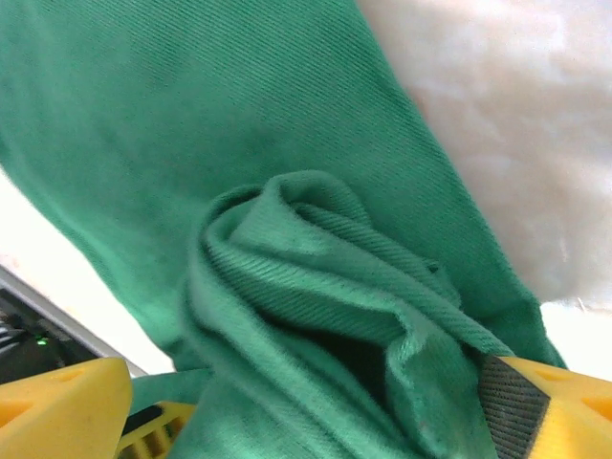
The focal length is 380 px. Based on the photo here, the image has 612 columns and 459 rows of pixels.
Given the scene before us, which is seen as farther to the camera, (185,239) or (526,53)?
(185,239)

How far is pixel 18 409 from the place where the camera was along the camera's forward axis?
0.229 ft

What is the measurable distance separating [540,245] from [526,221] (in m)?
0.011

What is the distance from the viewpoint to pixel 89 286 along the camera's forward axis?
1.047 feet

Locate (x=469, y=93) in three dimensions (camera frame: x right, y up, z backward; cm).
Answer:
(5.6, 4.8, -12.8)

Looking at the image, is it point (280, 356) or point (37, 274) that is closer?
point (280, 356)

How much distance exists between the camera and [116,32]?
17.3cm

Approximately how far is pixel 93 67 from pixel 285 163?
0.115 m

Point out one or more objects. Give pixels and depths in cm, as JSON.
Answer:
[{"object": "pants", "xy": [316, 277], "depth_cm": 10.3}]

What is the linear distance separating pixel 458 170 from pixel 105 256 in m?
0.225

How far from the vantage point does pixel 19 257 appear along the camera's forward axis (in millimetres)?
365

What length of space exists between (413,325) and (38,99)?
0.249 meters

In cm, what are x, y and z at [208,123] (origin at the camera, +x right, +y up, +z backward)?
(-4.5, 5.0, -17.2)

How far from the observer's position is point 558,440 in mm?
67

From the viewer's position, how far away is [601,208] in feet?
0.408

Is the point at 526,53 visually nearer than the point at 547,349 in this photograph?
Yes

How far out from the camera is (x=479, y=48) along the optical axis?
12.2cm

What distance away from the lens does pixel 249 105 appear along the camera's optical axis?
0.159m
